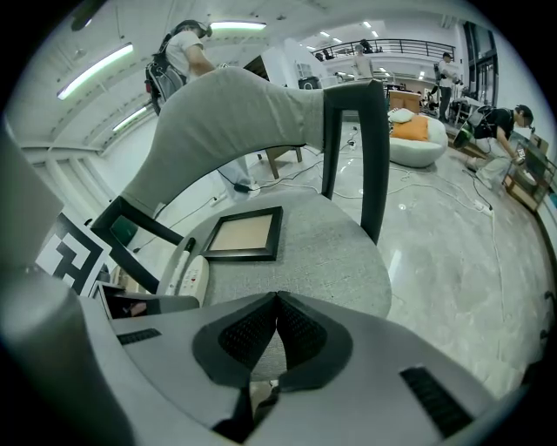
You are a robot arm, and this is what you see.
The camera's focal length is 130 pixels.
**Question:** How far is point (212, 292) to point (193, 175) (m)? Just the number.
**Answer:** 0.332

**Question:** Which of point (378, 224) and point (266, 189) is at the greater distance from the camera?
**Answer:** point (266, 189)

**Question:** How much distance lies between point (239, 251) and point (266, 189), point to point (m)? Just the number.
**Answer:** 1.066

